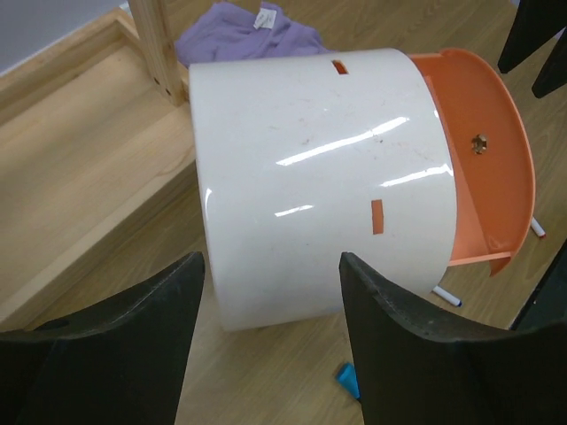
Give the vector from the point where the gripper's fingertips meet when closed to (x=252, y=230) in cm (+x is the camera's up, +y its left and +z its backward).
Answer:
(1.0, 1.4, -6.3)

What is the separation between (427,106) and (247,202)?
14.0 cm

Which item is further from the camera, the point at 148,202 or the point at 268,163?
the point at 148,202

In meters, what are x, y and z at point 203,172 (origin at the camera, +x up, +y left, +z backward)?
(0.027, 0.049, -0.207)

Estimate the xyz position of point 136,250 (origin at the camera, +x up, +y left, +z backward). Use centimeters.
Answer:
(-4.1, 18.4, -42.8)

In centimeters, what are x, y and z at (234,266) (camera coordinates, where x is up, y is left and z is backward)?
(-3.0, 3.1, -21.2)

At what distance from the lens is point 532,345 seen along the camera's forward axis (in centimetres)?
3.9

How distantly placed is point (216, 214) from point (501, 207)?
227 millimetres

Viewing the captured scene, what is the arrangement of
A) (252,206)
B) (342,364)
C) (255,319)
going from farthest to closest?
(342,364) → (255,319) → (252,206)

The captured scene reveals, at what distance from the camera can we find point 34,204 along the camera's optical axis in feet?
1.380

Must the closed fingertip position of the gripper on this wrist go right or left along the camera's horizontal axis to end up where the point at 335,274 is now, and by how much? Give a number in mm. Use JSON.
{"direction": "right", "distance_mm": 40}

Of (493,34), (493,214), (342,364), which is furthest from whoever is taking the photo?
(493,34)

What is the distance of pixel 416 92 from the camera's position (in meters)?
0.239

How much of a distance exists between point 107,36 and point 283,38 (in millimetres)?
242

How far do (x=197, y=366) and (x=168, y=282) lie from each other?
1.107 feet

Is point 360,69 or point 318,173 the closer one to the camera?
point 318,173

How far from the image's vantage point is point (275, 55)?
494mm

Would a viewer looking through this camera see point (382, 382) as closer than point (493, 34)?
Yes

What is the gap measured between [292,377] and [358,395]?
0.079m

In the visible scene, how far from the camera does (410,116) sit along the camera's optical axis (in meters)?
0.232

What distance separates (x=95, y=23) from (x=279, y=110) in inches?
15.03

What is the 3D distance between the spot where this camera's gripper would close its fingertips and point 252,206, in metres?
0.067

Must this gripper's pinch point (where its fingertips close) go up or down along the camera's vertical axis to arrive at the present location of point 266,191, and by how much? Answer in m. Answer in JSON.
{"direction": "up", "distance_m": 0.034}

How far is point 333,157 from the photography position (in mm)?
219

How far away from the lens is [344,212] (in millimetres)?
221

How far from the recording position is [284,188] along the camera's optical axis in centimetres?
21.3

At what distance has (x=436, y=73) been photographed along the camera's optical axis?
1.093ft
